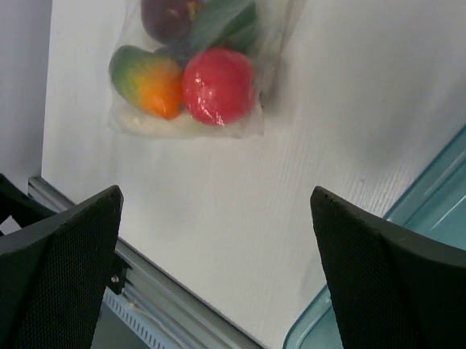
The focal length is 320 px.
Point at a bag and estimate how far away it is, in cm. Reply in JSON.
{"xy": [195, 58], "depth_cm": 32.3}
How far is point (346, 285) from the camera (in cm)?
11.1
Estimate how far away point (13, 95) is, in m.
0.697
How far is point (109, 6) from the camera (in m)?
0.542
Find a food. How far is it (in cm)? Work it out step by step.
Location: (146, 78)
Opposite edges: (138, 107), (154, 54)
Size in pixels = √((154 − 138)² + (107 − 54)²) = 55 px
Real size ≈ 6.3 cm
Depth = focal length × real size ÷ size in pixels = 320 × 6.3 ÷ 55 = 36.7 cm
